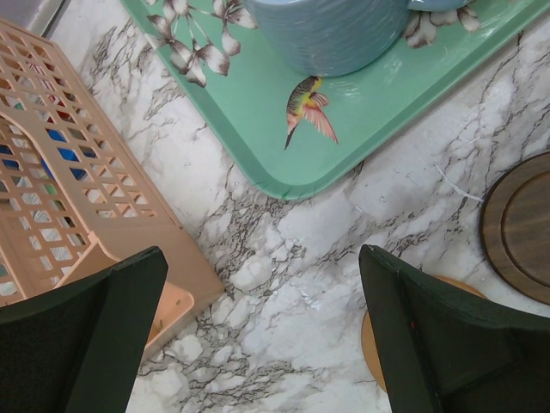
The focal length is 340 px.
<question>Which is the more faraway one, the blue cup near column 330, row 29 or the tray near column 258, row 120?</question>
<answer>the tray</answer>
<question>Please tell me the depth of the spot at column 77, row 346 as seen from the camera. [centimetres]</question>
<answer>around 8.4 cm</answer>
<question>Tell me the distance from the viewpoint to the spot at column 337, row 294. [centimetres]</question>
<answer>around 24.1 cm</answer>
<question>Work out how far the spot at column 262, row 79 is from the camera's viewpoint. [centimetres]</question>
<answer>around 25.8 cm</answer>
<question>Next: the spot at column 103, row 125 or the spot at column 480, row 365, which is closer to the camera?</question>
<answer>the spot at column 480, row 365</answer>
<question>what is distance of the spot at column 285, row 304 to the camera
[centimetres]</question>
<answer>around 25.6 cm</answer>
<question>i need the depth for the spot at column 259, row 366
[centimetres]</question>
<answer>around 26.5 cm</answer>
